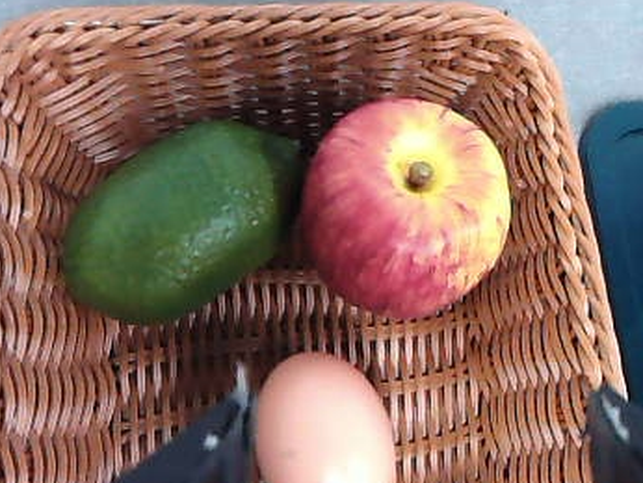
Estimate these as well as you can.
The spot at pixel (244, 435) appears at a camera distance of 118 mm.
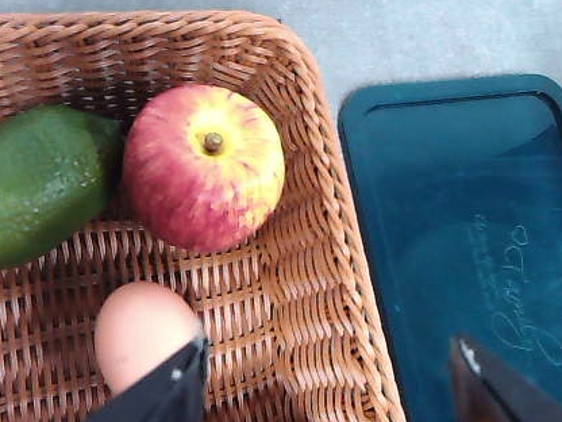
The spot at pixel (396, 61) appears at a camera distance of 386 mm.
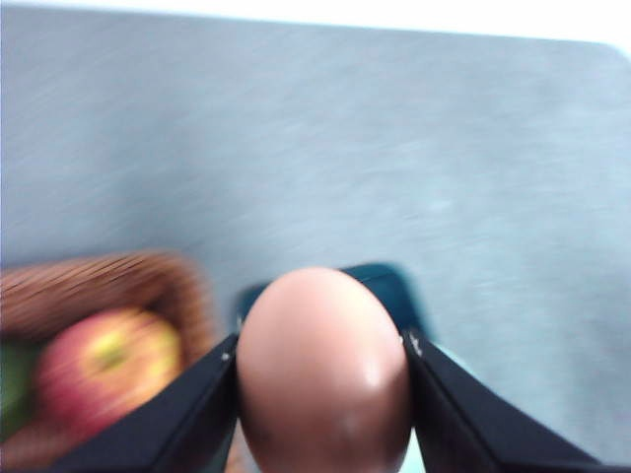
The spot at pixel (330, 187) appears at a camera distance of 462 mm.
